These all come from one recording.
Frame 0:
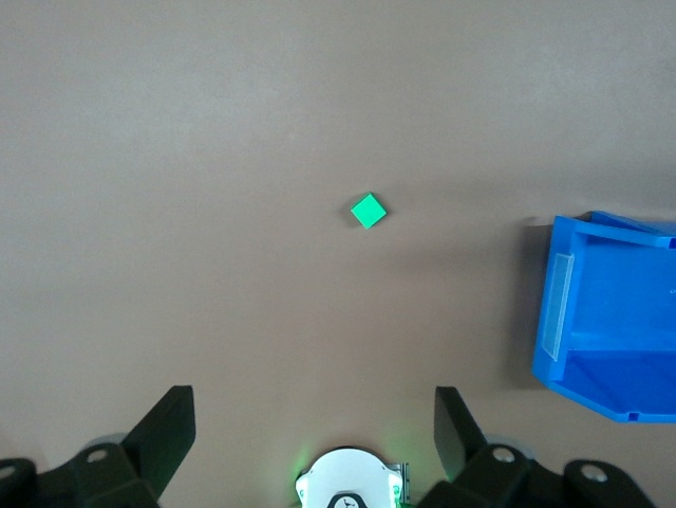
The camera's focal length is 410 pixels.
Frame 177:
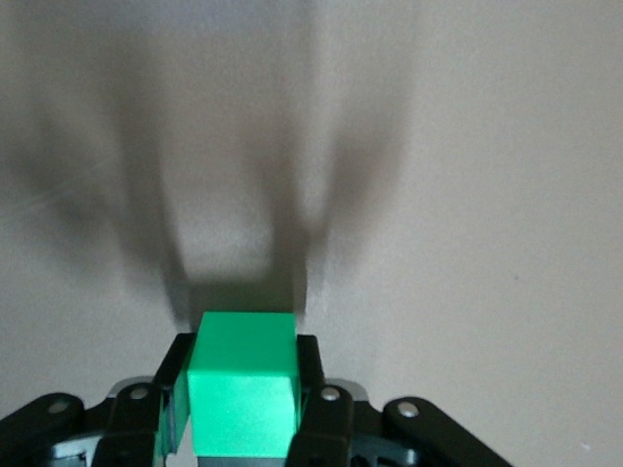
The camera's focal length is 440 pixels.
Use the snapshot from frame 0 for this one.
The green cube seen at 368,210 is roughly 4 cm across.
